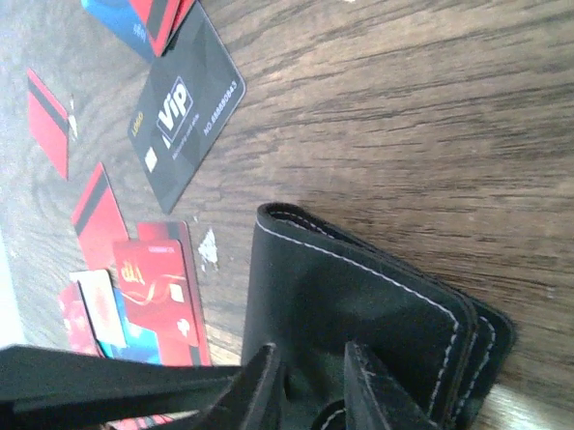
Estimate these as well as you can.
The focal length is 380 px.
**After swapping the positions of the red VIP card near [98, 221] and the dark grey VIP card near [194, 89] in an editor, which side of the red VIP card near [98, 221] is the dark grey VIP card near [194, 89] on, right or left?
a: left b: right**
a: left

**If the image were flipped top-to-bottom, would the dark grey VIP card near [194, 89] lie to the right or left of the red VIP card near [98, 221]?
a: left b: right**
b: right

**If both were identical tools, which would look smaller to this wrist camera, the dark grey VIP card near [194, 89] or the red VIP card near [98, 221]?
a: the red VIP card b: the dark grey VIP card**
a: the red VIP card

